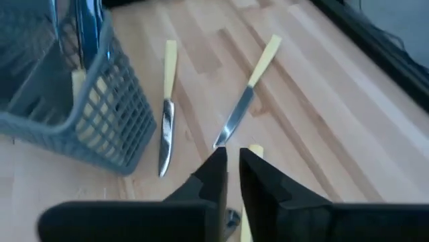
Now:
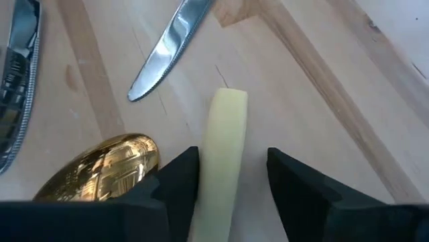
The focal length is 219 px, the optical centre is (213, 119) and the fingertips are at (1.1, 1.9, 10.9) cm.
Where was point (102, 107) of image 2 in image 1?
[202, 149]
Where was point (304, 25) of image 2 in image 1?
[290, 117]
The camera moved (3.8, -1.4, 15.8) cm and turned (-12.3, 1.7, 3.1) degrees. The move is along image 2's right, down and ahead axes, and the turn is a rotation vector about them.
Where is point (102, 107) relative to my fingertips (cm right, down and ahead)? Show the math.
In image 1: (202, 149)
Lens distortion: small
Corrected for the turn = (202, 149) rotated by (12.3, -1.7, -3.1) degrees = (196, 103)
Shift in x = 196 - 102 = 94 px
Pixels from centre = 196 - 213 = -17 px
Depth = (focal length * move right - pixels from centre * move ahead) / shift = (219 * 3.8 - (-17) * 15.8) / 94 = (832.2 - (-268.6)) / 94 = 1100.8 / 94 = 11.7 cm
Right of the camera = (x - centre x) * depth / focal length = (102 - 213) * 11.7 / 219 = -5.9 cm
Down from the camera = (y - centre y) * depth / focal length = (107 - 119) * 11.7 / 219 = -0.6 cm
From the fingertips = (right, down, depth) - fingertips = (-5.9, -0.6, 11.7) - (1.1, 1.9, 10.9) = (-7.0, -2.5, 0.8) cm
Is that point where the fingertips would close? no
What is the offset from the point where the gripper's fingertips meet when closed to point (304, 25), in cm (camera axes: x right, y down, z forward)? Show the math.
In image 1: (290, 117)
Lens distortion: small
Corrected for the turn = (290, 117) rotated by (12.3, -1.7, -3.1) degrees = (283, 65)
Shift in y = 65 - 25 = 40 px
Pixels from centre = 65 - 119 = -54 px
Depth = (focal length * move down - pixels from centre * move ahead) / shift = (219 * (-1.4) - (-54) * 15.8) / 40 = (-306.6 - (-853.2)) / 40 = 546.6 / 40 = 13.7 cm
Right of the camera = (x - centre x) * depth / focal length = (304 - 213) * 13.7 / 219 = 5.7 cm
Down from the camera = (y - centre y) * depth / focal length = (25 - 119) * 13.7 / 219 = -5.9 cm
From the fingertips = (right, down, depth) - fingertips = (5.7, -5.9, 13.7) - (1.1, 1.9, 10.9) = (4.6, -7.8, 2.8) cm
Is that point where the fingertips would close? no
